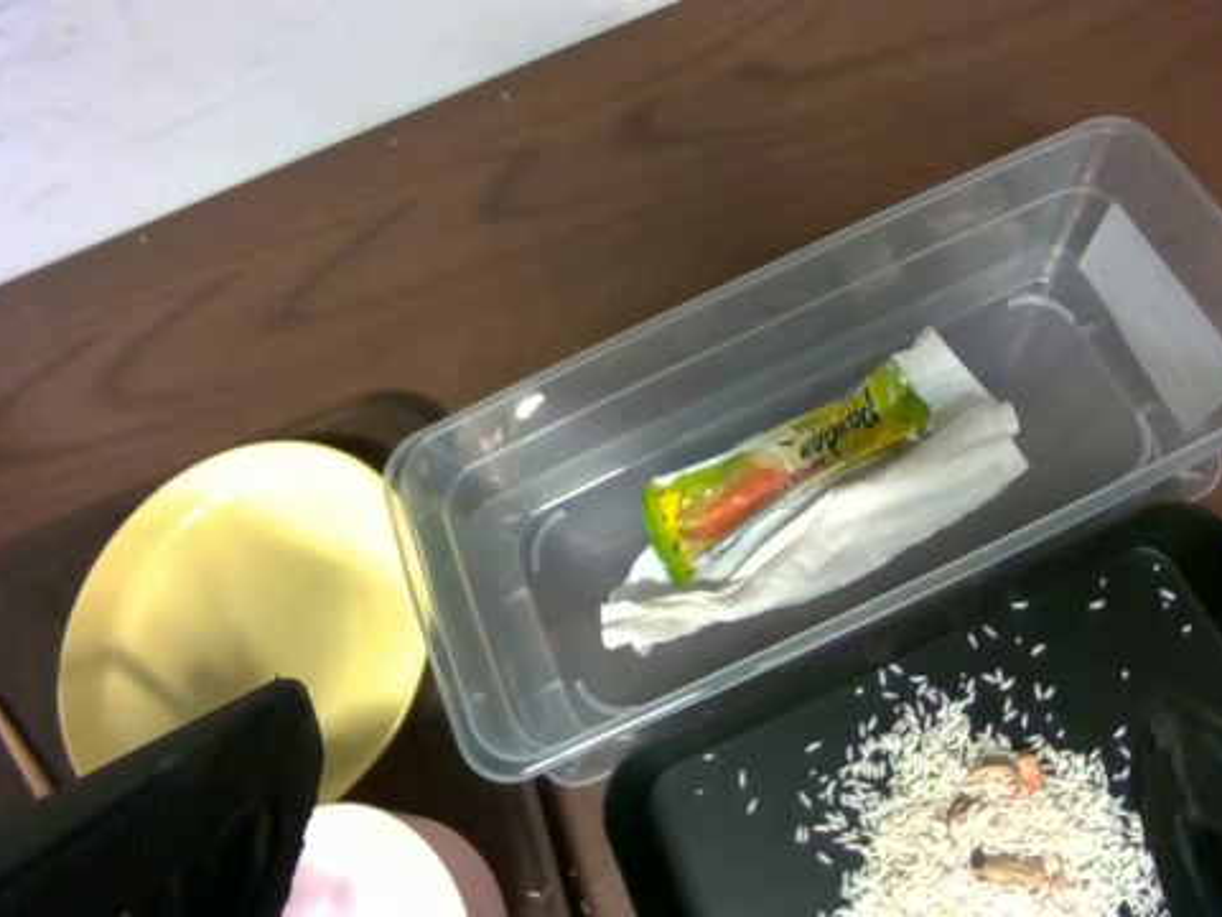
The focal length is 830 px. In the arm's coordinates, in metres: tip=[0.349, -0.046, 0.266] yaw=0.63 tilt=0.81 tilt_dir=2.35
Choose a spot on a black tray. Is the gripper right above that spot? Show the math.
Black tray: at (1207, 638)
Going straight down, the gripper lands at: (816, 773)
Error right in the picture: about 0.164 m
Error up in the picture: about 0.054 m
Picture right, in the arm's axes = (cos(yaw), sin(yaw)) = (cos(0.63), sin(0.63)) = (0.808, 0.589)
Picture up, in the arm's axes = (-sin(yaw), cos(yaw)) = (-0.589, 0.808)
Move = error right * picture right + error up * picture up = 0.164 * (0.808, 0.589) + 0.054 * (-0.589, 0.808) = (0.101, 0.140) m
New position = tip + move = (0.349, -0.046) + (0.101, 0.140) = (0.450, 0.094) m
Length of the move = sqrt(0.101^2 + 0.140^2) = 0.173 m
Lined up (within 0.02 m)? 0.173 >= 0.02, so no
